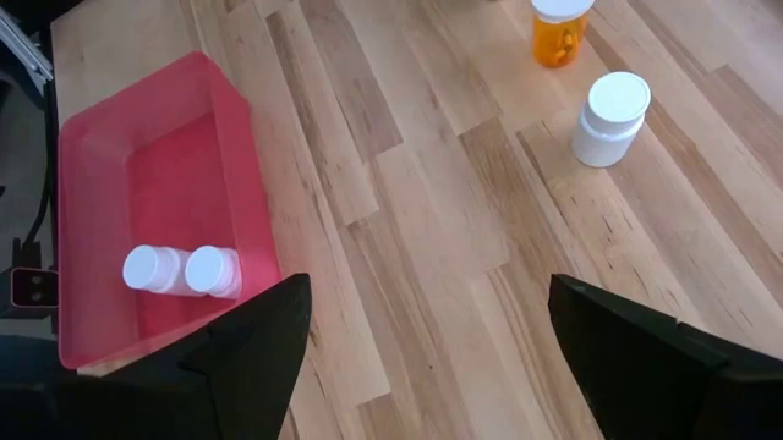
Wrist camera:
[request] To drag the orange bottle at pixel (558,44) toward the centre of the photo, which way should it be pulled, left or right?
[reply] Left
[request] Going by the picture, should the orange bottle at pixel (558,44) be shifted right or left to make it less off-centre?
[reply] Left
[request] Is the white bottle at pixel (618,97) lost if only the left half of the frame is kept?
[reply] Yes
